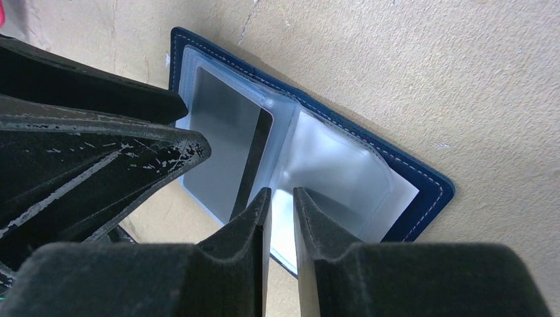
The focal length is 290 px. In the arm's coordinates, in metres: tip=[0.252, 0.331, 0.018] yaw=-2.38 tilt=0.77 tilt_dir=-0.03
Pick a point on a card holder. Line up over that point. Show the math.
Card holder: pixel (286, 144)
Where the gripper would land: (283, 191)
Offset right in the picture ≈ 0.003 m
Offset up in the picture ≈ 0.026 m
Picture right, in the arm's axes = (cos(yaw), sin(yaw)) = (cos(-2.38), sin(-2.38)) = (-0.724, -0.690)
Picture up, in the arm's axes = (-sin(yaw), cos(yaw)) = (0.690, -0.724)
Move = offset right × picture right + offset up × picture up = 0.003 × (-0.724, -0.690) + 0.026 × (0.690, -0.724) = (0.016, -0.021) m
Goal = tip + move = (0.252, 0.331) + (0.016, -0.021) = (0.268, 0.310) m
Distance to move = √(0.016² + (-0.021)²) = 0.026 m
Lined up before moving (within 0.02 m)? 0.026 ≥ 0.02, so no
